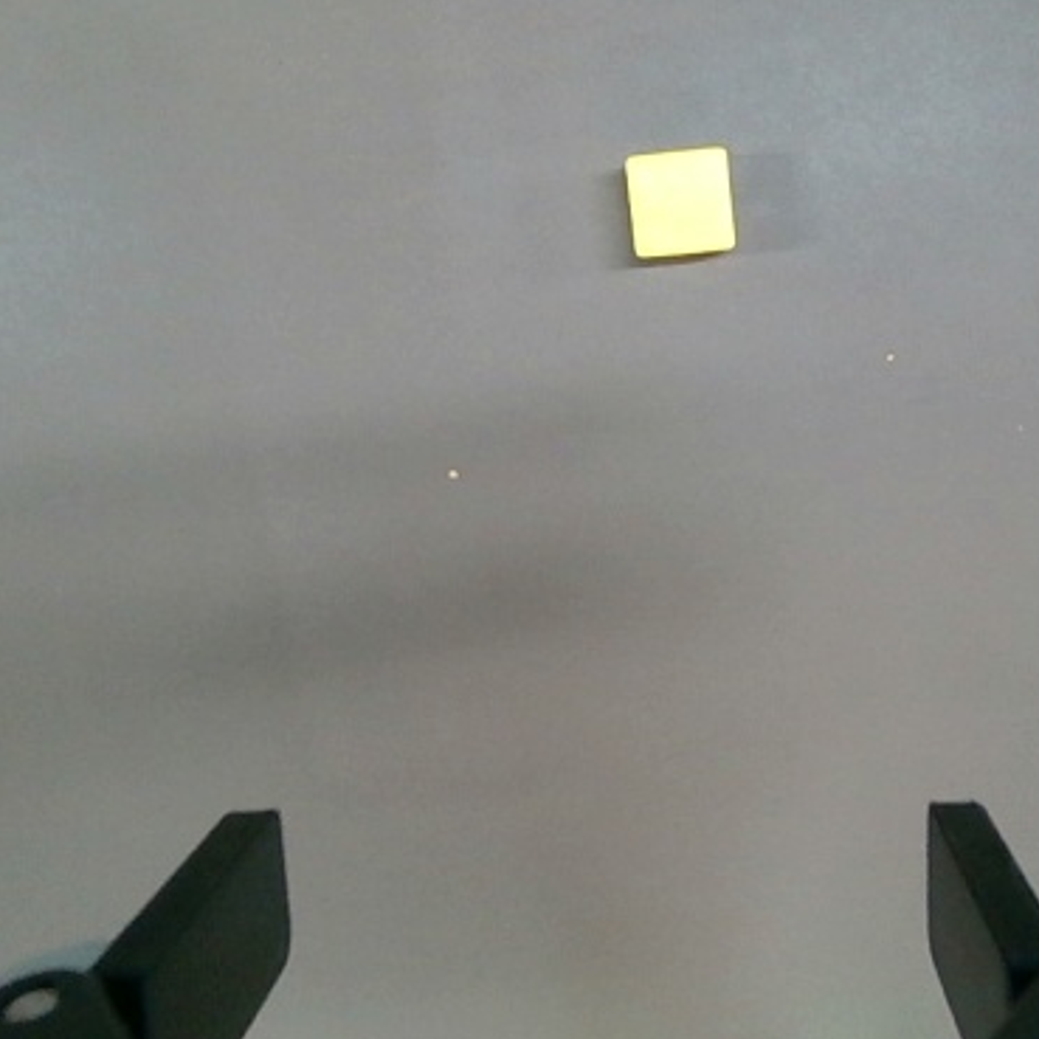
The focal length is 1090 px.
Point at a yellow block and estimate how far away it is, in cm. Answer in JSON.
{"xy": [679, 201], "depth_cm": 53.6}
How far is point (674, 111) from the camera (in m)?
0.57
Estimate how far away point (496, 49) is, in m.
0.57
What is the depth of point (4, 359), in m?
0.59
